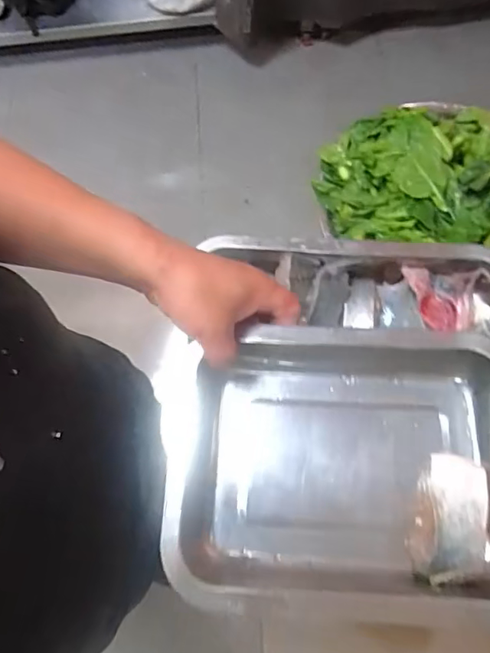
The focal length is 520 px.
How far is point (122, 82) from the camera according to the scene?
5.042 feet

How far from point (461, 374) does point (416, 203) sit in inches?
13.87

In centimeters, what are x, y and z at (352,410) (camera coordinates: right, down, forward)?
(9.0, 6.7, 44.7)

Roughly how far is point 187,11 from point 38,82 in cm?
49.9

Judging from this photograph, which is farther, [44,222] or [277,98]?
[277,98]

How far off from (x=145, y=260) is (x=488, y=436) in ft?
1.01

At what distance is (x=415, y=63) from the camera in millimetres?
1624

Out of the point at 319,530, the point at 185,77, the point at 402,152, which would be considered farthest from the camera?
the point at 185,77

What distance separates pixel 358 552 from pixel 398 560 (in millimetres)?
28

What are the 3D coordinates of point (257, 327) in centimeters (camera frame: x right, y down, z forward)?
(1.1, -0.1, 42.7)

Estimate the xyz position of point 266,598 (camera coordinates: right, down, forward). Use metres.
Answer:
(0.015, 0.173, 0.369)

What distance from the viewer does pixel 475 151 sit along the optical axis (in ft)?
2.42

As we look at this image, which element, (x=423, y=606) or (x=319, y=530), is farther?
(x=319, y=530)

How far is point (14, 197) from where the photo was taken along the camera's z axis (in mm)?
359

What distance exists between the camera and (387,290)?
1.587 feet

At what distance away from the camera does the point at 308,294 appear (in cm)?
48.9

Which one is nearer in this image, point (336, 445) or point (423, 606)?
point (423, 606)

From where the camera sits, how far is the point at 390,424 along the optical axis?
43.9 centimetres

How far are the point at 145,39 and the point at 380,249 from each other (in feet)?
4.53

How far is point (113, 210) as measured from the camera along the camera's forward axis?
37.8 centimetres

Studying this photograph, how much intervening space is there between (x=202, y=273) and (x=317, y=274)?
14.9 cm

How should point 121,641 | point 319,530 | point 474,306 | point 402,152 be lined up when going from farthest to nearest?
point 121,641 → point 402,152 → point 474,306 → point 319,530

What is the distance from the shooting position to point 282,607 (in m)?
0.37
